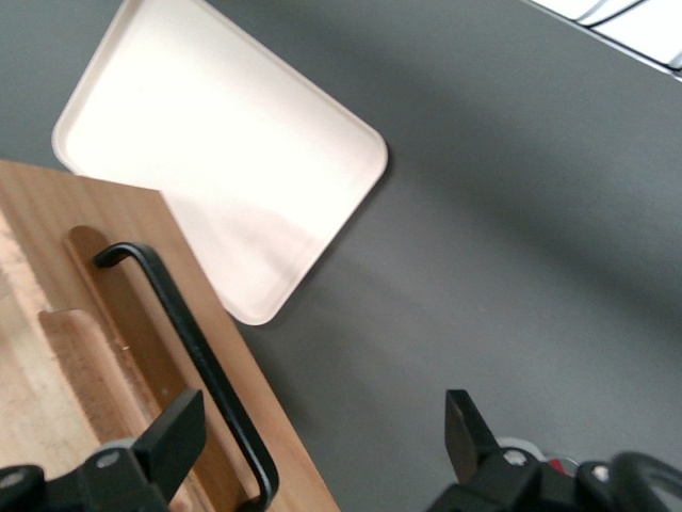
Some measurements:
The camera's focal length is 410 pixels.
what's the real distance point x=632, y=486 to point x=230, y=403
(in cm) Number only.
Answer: 17.1
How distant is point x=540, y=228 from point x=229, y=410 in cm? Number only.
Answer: 35.8
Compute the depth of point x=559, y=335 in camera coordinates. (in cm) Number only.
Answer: 42.8
